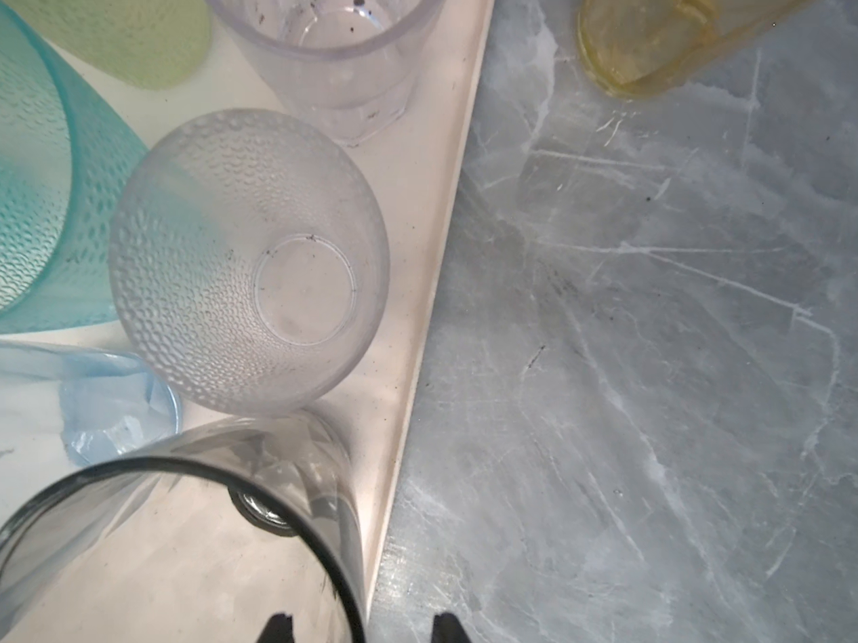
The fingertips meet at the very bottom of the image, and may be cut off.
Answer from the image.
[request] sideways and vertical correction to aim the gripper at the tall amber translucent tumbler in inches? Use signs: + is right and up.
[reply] [5.2, 5.0]
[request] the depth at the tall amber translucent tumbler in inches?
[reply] 8.2
